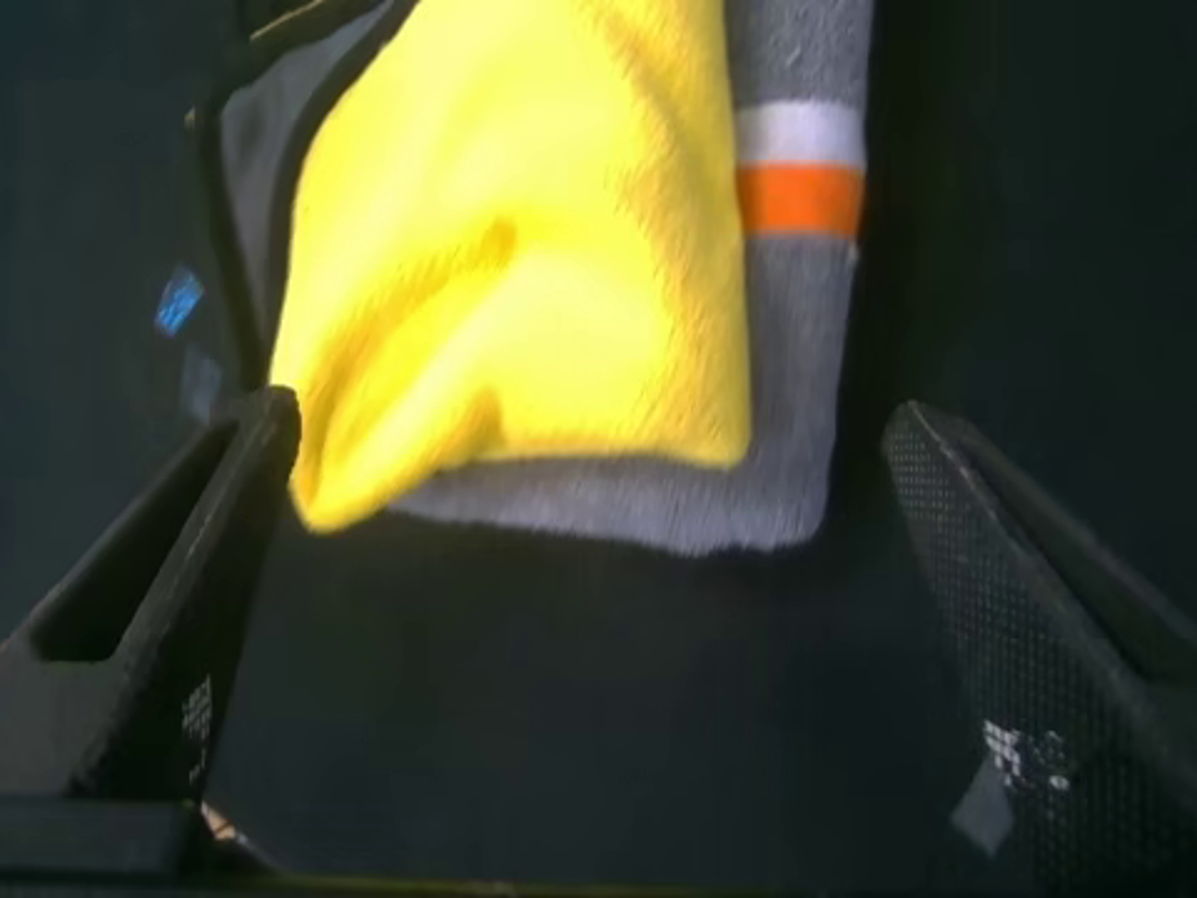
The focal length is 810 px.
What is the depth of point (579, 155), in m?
0.18
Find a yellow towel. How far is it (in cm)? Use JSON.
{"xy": [514, 313], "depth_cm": 19.2}
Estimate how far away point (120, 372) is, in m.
0.36
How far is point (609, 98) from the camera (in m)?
0.18
